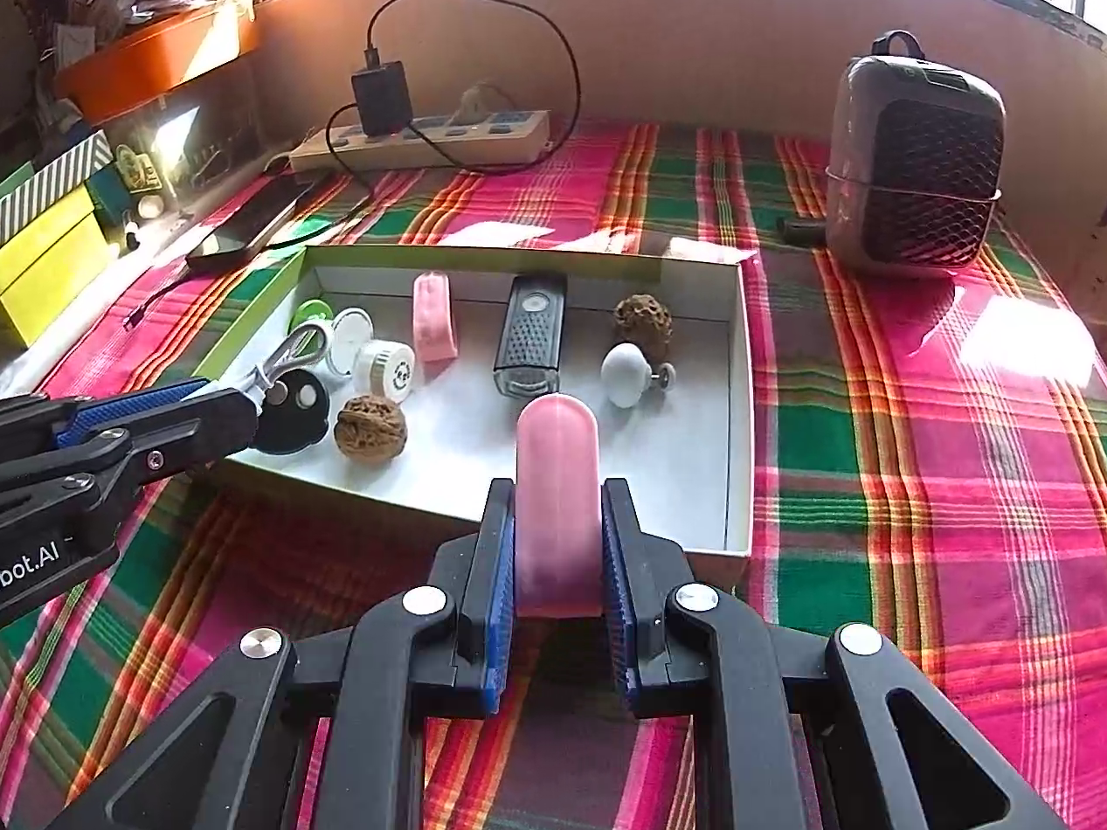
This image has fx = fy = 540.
I need the pink case near (557,435) at the walnut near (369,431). Do I move it left or right in the picture?
(a) left (b) right
a
Taking the pink case near (557,435) as reference, does the plaid cloth near (956,501) lie to the right or left of it in the picture?
(a) left (b) right
b
Is the pink case near (557,435) too wide to fit between gripper fingers opened all the way to 3.8 centimeters?
(a) Yes (b) No
b
